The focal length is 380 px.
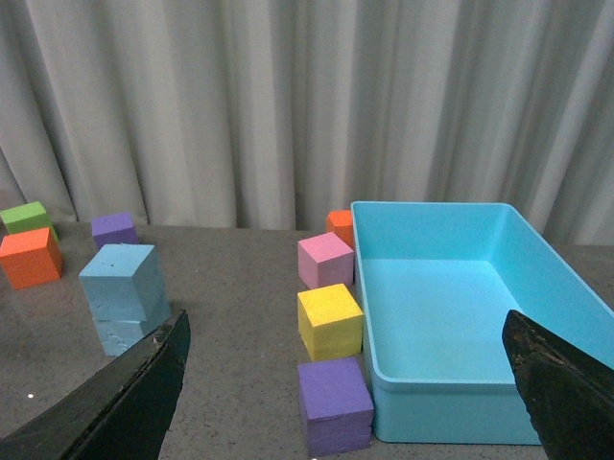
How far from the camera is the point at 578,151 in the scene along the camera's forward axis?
641 millimetres

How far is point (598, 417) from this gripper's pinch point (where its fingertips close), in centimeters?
5.6

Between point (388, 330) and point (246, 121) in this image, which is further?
point (246, 121)

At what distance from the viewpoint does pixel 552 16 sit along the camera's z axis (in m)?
0.53

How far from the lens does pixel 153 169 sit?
26.80 inches

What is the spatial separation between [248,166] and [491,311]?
1.483 ft

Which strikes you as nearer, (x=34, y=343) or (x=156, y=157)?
(x=34, y=343)

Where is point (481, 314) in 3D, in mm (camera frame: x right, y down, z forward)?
(231, 107, 505)

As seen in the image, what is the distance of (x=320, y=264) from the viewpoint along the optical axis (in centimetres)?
50.5

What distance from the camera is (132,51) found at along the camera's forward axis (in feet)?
1.92

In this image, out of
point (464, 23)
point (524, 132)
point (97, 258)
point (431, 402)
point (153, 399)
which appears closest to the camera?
point (153, 399)

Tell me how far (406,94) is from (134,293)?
1.648 feet

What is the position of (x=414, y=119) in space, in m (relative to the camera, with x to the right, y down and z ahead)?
(0.174, -0.188, 0.619)

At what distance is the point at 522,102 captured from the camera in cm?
57.8

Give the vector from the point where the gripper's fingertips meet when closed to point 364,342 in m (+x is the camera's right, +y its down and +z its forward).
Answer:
(0.051, 0.091, 0.300)

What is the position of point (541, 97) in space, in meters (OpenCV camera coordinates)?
(0.372, -0.219, 0.602)

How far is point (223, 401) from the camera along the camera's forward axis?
0.40 m

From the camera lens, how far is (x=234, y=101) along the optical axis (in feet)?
2.07

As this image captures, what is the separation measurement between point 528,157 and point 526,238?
8.33 inches

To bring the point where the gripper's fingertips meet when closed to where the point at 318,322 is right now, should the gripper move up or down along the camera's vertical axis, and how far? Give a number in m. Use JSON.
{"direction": "down", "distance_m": 0.071}

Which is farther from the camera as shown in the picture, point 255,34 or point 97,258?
point 255,34

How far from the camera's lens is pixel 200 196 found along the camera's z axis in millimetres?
682

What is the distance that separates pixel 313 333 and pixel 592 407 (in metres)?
0.35

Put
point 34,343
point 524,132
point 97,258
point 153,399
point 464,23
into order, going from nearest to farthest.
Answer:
1. point 153,399
2. point 97,258
3. point 34,343
4. point 464,23
5. point 524,132

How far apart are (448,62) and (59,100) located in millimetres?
590

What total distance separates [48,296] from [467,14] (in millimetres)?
728

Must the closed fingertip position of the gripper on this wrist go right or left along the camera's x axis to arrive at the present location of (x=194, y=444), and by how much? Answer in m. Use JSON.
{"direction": "left", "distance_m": 0.115}
